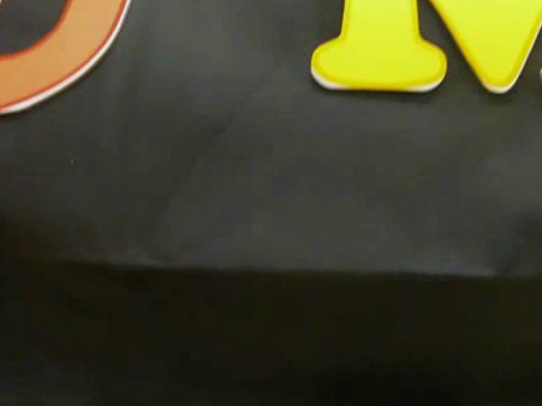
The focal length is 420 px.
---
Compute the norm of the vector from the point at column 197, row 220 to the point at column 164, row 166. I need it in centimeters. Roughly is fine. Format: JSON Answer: {"estimate_cm": 6}
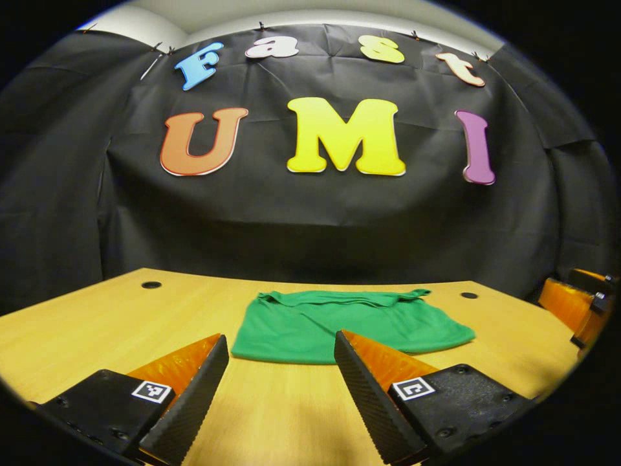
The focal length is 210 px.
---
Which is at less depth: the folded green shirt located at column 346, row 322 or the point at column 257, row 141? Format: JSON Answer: {"estimate": "folded green shirt located at column 346, row 322"}
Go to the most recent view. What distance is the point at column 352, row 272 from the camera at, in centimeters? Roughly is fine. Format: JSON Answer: {"estimate_cm": 64}
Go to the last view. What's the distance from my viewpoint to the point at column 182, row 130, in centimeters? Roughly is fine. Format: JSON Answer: {"estimate_cm": 56}
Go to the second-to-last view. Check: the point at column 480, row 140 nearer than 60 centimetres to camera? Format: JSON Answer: {"estimate": true}
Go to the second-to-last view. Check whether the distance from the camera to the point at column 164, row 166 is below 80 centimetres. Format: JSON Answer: {"estimate": true}
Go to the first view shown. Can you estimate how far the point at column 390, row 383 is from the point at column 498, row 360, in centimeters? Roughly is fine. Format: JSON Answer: {"estimate_cm": 11}
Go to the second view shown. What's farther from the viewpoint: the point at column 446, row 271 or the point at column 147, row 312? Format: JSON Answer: {"estimate": "point at column 446, row 271"}
